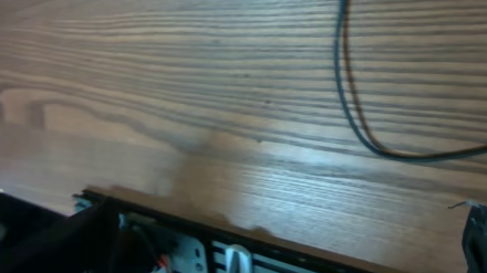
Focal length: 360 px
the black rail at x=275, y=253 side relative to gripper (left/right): Left
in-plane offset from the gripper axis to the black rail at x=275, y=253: Left 1.7 cm / down 21.0 cm
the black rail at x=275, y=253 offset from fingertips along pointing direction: 17.1 cm
